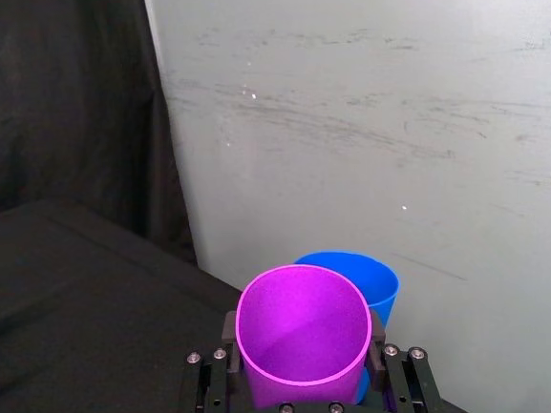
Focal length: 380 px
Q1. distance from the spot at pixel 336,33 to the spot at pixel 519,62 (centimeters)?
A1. 25.2 centimeters.

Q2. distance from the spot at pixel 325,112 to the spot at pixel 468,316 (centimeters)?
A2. 40.1 centimeters.

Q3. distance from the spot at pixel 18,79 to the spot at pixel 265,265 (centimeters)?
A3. 61.6 centimeters.

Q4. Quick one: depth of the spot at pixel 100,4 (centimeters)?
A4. 71.9 centimeters.

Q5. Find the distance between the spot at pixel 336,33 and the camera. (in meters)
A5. 0.563 meters.

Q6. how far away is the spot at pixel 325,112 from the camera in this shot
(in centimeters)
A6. 62.8 centimeters.

